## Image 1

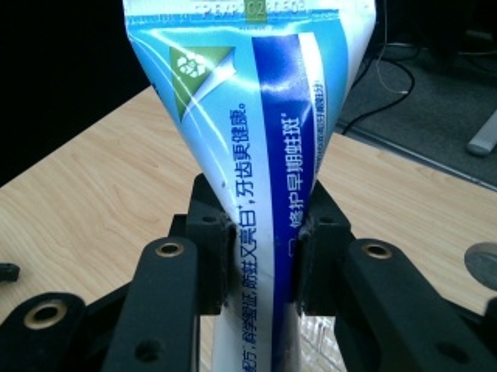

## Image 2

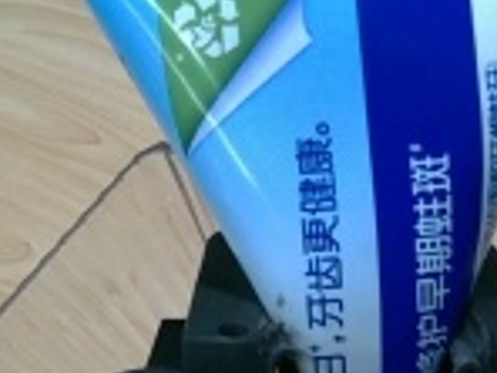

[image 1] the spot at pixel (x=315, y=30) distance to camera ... 7.5 centimetres.
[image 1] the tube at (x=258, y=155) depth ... 7.7 centimetres.
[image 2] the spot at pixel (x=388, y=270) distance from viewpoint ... 7.4 centimetres.
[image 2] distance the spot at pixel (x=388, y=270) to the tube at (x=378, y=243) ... 0.3 centimetres.
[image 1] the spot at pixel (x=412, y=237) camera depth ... 33.4 centimetres.
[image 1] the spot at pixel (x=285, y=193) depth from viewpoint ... 8.0 centimetres.
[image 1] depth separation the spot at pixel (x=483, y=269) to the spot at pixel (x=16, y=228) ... 9.9 centimetres.
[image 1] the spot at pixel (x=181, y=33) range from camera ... 7.4 centimetres.
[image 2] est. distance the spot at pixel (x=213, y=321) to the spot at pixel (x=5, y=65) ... 35.8 centimetres.
